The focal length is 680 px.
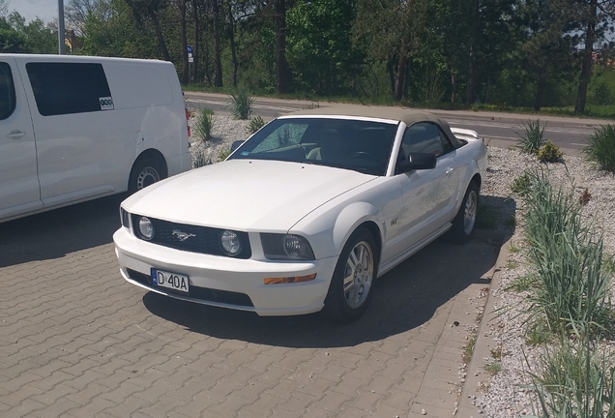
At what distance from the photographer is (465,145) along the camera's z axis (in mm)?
7992

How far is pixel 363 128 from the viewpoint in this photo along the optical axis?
6.52 meters

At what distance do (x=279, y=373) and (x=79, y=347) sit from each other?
59.0 inches

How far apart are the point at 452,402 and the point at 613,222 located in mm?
4658

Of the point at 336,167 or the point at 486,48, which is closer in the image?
the point at 336,167

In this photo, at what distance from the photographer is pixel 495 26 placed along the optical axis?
3934 centimetres

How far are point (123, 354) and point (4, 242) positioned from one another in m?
3.59

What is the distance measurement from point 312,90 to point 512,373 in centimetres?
4756

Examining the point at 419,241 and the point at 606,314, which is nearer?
the point at 606,314

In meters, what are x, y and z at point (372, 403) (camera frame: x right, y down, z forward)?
(0.41, 1.22, 4.25)

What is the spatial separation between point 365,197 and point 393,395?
1689 mm

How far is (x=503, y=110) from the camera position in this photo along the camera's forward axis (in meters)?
34.5

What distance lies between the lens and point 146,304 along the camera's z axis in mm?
5781

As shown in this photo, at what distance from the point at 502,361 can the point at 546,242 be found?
1.48 m

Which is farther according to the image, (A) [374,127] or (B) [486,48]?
(B) [486,48]

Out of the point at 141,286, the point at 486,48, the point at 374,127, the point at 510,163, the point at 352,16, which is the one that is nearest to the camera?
the point at 141,286

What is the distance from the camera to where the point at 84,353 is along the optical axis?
480cm

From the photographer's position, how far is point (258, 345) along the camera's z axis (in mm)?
5016

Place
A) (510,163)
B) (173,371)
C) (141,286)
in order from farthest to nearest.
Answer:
(510,163), (141,286), (173,371)

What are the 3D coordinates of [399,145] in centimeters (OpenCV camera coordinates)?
(86, -59, 629)

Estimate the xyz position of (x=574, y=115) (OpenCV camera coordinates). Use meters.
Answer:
(12.92, -4.51, 32.75)

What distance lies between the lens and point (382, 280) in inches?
263

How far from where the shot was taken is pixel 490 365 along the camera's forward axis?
4.44 meters
